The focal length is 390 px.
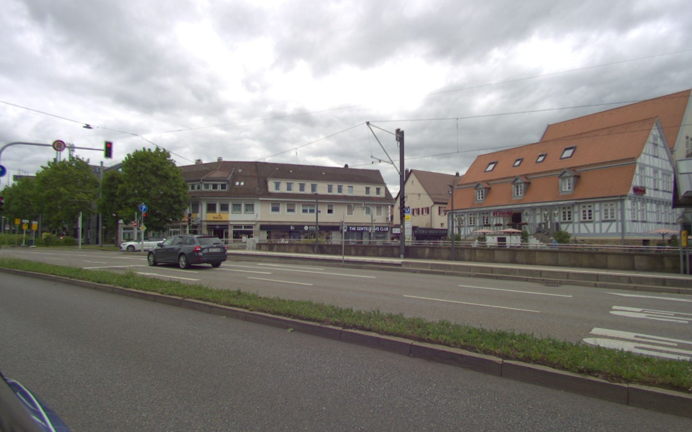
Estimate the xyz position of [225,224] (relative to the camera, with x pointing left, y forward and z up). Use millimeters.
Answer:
(16083, 51376, -1143)

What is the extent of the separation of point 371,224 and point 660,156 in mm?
34239

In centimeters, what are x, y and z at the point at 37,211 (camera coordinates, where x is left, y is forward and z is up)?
(5469, 6840, 68)

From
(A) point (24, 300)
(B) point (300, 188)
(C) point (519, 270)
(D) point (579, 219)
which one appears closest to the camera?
(A) point (24, 300)

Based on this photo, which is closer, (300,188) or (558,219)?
(558,219)

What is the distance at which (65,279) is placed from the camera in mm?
11447

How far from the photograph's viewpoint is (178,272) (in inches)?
643

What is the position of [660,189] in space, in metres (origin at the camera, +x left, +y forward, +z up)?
(-26.73, 32.64, 2.18)

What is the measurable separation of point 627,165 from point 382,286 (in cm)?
2904

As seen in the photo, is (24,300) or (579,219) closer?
(24,300)

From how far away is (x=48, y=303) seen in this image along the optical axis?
27.6ft

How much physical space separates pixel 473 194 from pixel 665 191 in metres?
16.6

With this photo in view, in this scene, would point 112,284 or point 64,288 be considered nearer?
point 112,284

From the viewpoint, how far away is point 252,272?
55.1 feet

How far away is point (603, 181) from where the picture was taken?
3152 cm

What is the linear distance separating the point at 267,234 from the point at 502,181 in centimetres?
3017

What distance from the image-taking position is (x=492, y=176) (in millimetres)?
42795

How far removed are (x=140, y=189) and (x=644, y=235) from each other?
47.9 m

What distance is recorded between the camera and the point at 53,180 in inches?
2385

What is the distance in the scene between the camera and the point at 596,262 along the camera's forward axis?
677 inches

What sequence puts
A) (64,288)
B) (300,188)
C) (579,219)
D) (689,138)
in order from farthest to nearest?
1. (300,188)
2. (689,138)
3. (579,219)
4. (64,288)

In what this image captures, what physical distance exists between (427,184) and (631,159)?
37287 millimetres

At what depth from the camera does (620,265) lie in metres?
16.7
